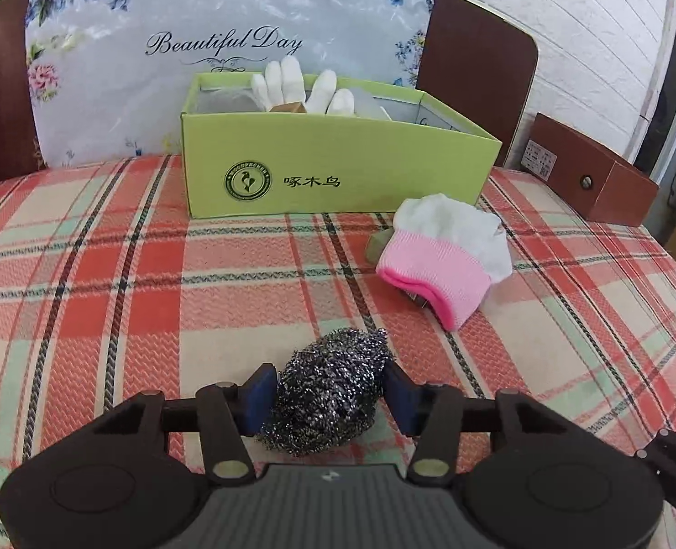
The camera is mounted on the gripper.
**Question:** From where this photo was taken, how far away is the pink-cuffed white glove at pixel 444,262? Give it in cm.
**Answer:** Approximately 21.6 cm

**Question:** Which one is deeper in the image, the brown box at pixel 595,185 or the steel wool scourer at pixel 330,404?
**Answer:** The brown box

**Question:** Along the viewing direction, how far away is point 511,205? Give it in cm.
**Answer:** Approximately 38.2 cm

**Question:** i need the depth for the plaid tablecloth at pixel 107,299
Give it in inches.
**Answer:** Approximately 7.1 in

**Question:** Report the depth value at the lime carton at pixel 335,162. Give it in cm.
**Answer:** Approximately 25.1 cm

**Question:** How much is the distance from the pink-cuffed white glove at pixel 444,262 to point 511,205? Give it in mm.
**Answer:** Approximately 236 mm

